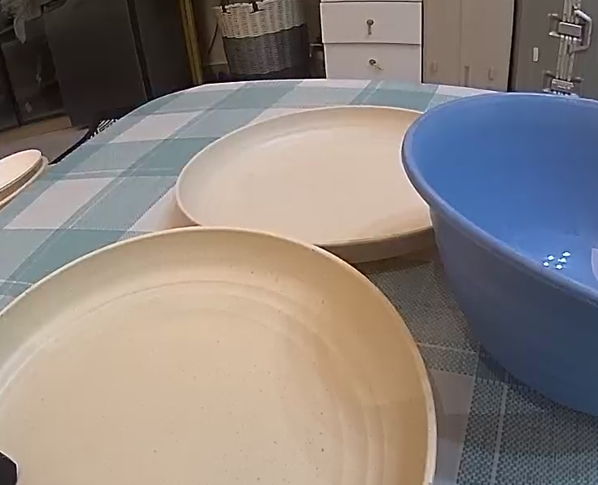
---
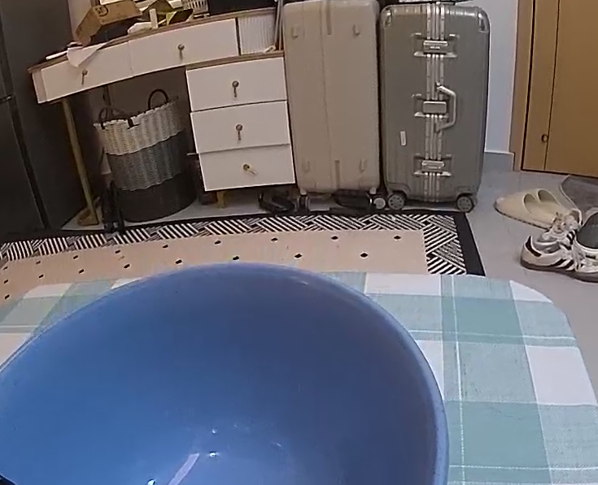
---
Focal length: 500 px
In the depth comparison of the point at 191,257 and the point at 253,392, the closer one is the point at 253,392.
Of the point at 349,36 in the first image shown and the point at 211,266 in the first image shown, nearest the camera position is the point at 211,266 in the first image shown.
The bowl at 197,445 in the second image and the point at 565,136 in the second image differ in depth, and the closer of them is the bowl at 197,445 in the second image.
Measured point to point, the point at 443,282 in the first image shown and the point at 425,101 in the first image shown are 32.1 centimeters apart.
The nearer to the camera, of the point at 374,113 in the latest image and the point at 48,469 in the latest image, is the point at 48,469 in the latest image.
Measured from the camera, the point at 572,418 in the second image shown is 35.3 centimeters away.
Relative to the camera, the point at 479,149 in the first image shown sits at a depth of 22.5 centimeters.
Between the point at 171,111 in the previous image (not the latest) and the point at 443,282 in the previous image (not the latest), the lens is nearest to the point at 443,282 in the previous image (not the latest).
